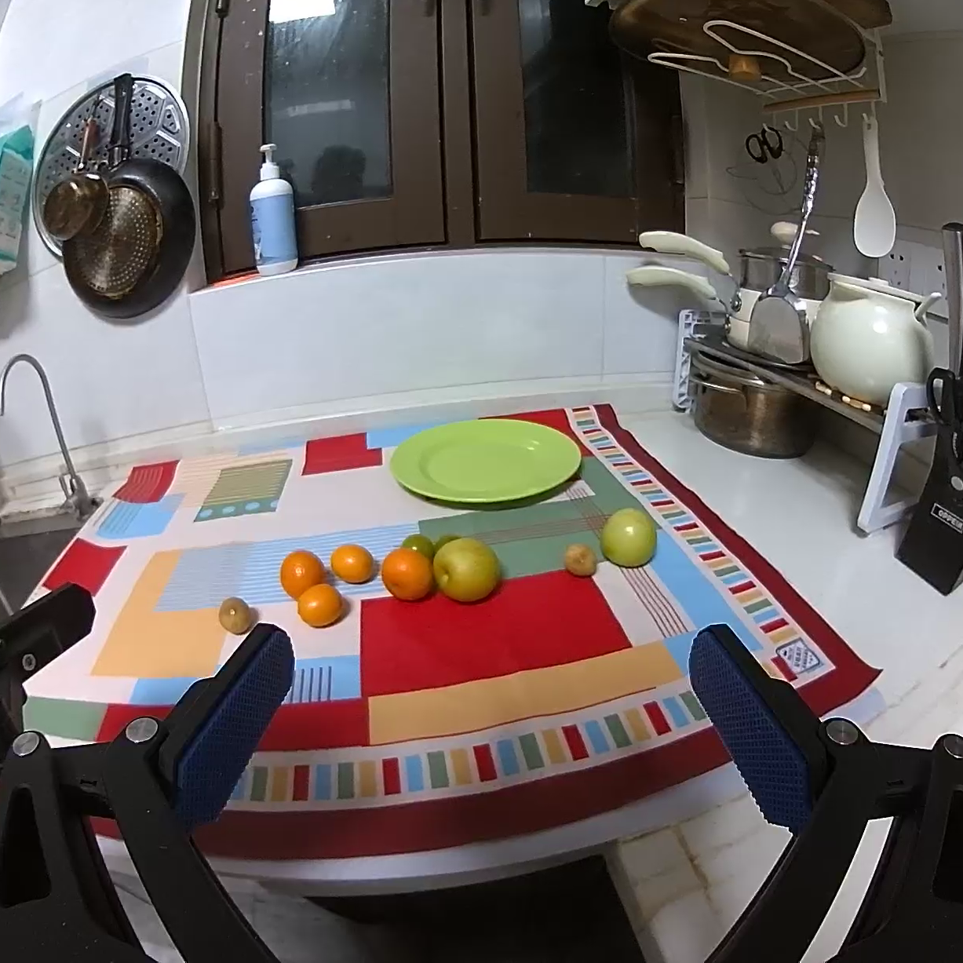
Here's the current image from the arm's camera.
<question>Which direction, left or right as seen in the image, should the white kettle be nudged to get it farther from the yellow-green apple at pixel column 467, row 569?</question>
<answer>right</answer>
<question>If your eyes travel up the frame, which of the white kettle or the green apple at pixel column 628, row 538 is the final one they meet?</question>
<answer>the white kettle</answer>
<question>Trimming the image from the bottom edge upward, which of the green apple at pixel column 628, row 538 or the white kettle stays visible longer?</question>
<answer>the white kettle</answer>
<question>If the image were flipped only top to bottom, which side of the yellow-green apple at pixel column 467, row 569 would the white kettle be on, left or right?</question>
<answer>right</answer>
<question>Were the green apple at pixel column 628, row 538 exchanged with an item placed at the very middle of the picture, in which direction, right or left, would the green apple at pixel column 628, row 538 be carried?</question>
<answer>left</answer>
